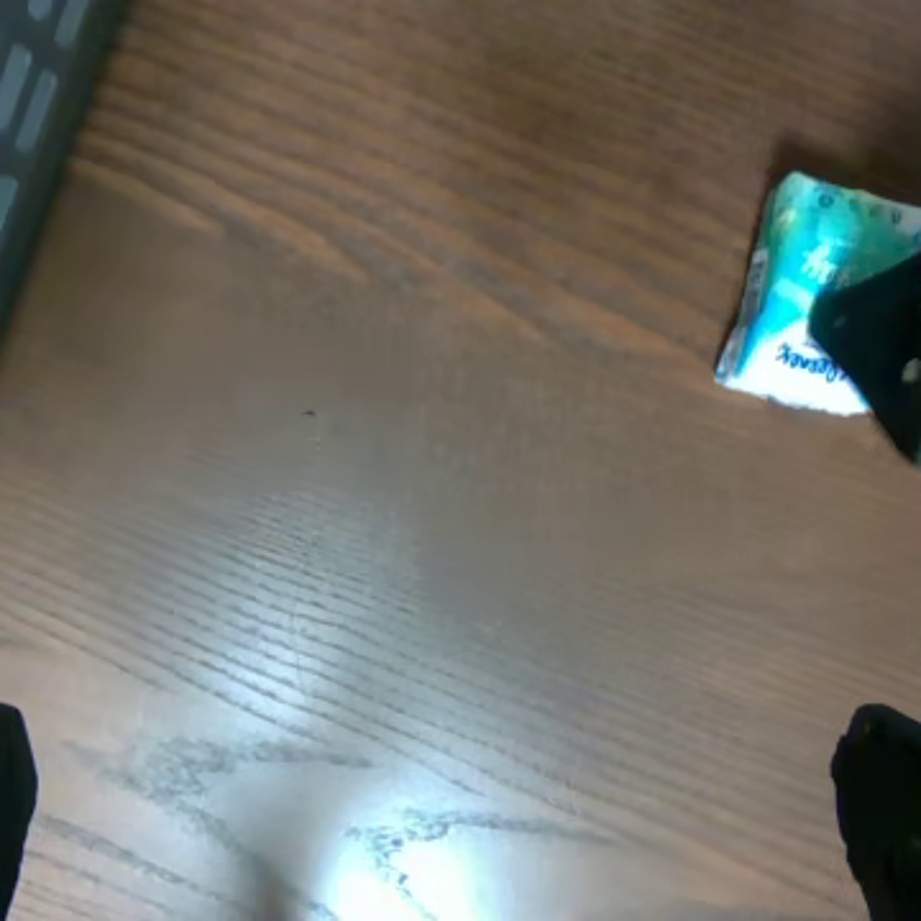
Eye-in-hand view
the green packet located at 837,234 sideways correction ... right: 140 millimetres
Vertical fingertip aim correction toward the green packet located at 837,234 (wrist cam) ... up
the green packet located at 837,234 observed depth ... 282 millimetres
